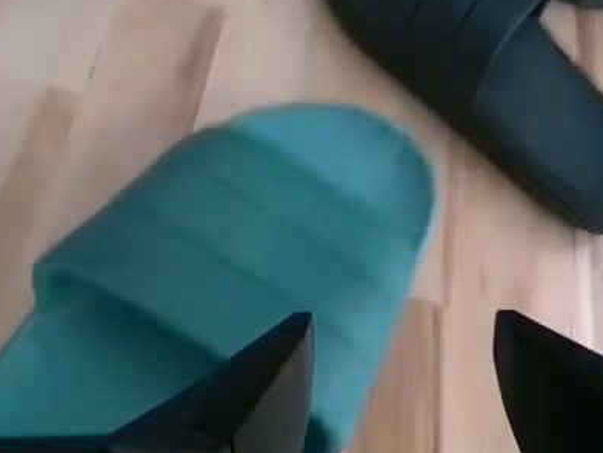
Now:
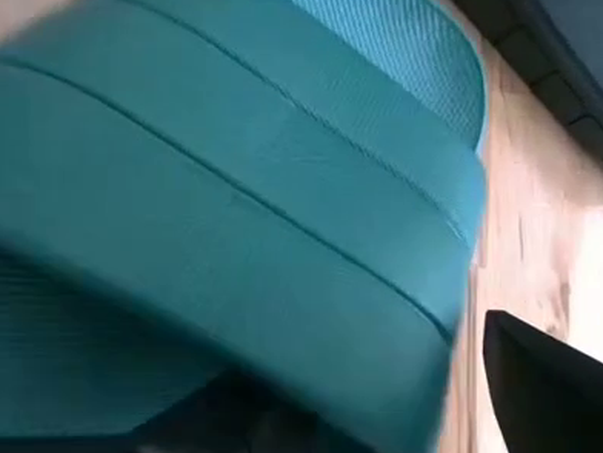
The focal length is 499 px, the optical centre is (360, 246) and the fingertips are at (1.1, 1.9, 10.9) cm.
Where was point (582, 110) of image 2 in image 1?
[531, 180]
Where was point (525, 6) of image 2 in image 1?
[476, 113]
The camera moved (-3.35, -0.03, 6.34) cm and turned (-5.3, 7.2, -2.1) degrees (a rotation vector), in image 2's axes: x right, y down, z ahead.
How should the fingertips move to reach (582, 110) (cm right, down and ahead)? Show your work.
Match in image 1: (531, 180)
Lens distortion: small
Corrected for the turn = (531, 180) rotated by (5.3, -7.2, 2.1) degrees = (469, 141)
Shift in x = 469 - 582 = -113 px
Pixels from centre = 469 - 360 = 109 px
Depth = (focal length · move right - pixels from centre · move ahead) / shift = (499 · (-3.35) - 109 · 6.34) / (-113) = (-1671.65 - 691.06) / (-113) = -2362.71 / (-113) = 20.9 cm
Right of the camera = (x - centre x) · depth / focal length = (582 - 360) · 20.9 / 499 = 9.3 cm
Down from the camera = (y - centre y) · depth / focal length = (110 - 246) · 20.9 / 499 = -5.7 cm
From the fingertips = (right, down, depth) - fingertips = (9.3, -5.7, 20.9) - (1.1, 1.9, 10.9) = (8.2, -7.6, 10.0) cm
Would the fingertips close on that exact spot? no
